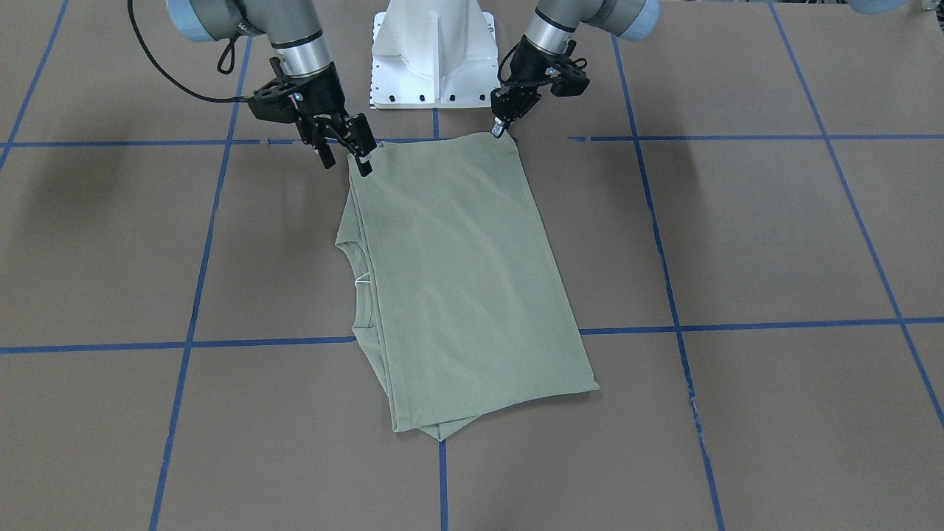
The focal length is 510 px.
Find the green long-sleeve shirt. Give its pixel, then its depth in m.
(472, 316), 0.846 m
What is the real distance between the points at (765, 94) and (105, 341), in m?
1.336
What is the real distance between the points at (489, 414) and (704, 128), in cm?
73.1
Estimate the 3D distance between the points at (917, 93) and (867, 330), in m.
0.621
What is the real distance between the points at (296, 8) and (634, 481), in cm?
81.3
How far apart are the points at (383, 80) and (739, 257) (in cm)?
76.6
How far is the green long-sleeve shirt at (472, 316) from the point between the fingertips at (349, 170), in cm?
32.4
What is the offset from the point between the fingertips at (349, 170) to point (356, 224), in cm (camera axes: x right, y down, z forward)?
0.4, 8.8, 3.8
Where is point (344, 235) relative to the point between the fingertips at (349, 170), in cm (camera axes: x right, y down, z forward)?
-1.5, 10.8, 2.9
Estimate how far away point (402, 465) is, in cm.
75.1
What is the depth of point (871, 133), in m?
1.064
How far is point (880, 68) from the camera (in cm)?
114.4
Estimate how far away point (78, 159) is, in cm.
94.2
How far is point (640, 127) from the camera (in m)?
1.034
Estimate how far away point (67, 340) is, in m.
0.810
